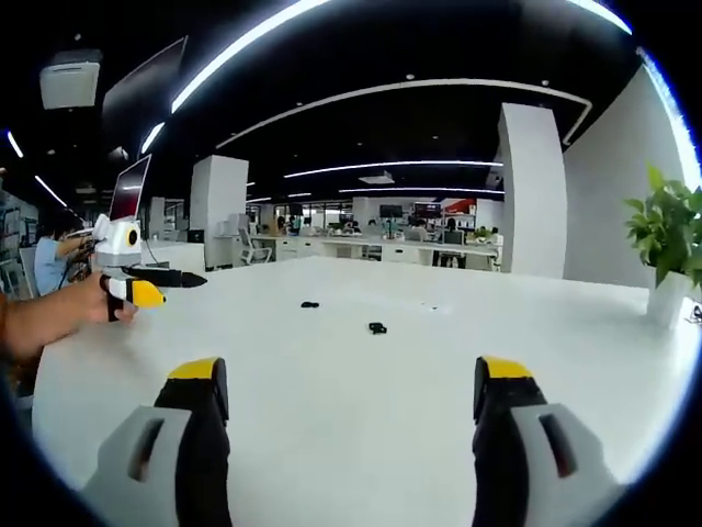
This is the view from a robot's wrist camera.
**Question:** Give me the range from the camera to the point at (468, 323). Use cm. Reply in plain English.
**Answer:** 33.5 centimeters from the camera.

**Question:** Can you tell how far the point at (284, 391) is from the camera, in cm? Reply in plain English.
**Answer:** Looks like 18.2 centimeters.

**Question:** Is the separation between the point at (476, 302) and the camera under 20 centimeters?
**Answer:** no

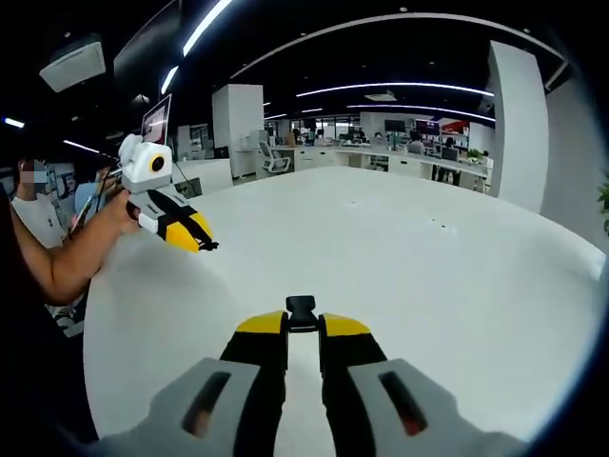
**Question:** Give me the range from the camera to the point at (395, 124). Use cm. Reply in plain English.
**Answer:** 409.4 centimeters from the camera.

**Question:** Can you tell how far the point at (321, 253) is from the camera, in cm? Reply in plain English.
**Answer:** Looks like 29.0 centimeters.

**Question:** Is the separation between the point at (407, 312) and the camera under 30 centimeters?
**Answer:** yes

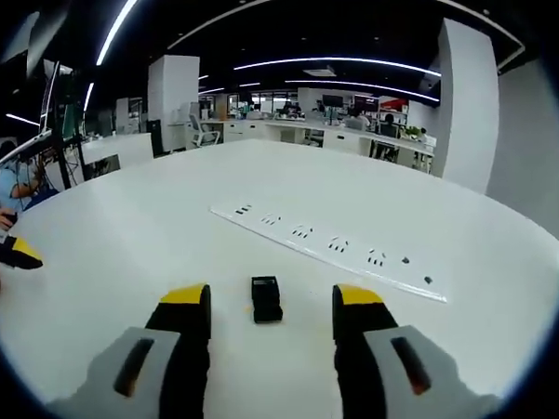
**Question:** Give me the range from the camera to the point at (267, 224). Use cm. Reply in plain English.
**Answer:** 22.6 centimeters from the camera.

**Question:** Can you tell how far the point at (196, 229) is from the camera, in cm? Reply in plain English.
**Answer:** Looks like 20.8 centimeters.

**Question:** Is the separation between the point at (435, 174) and the camera under 100 centimeters?
**Answer:** no

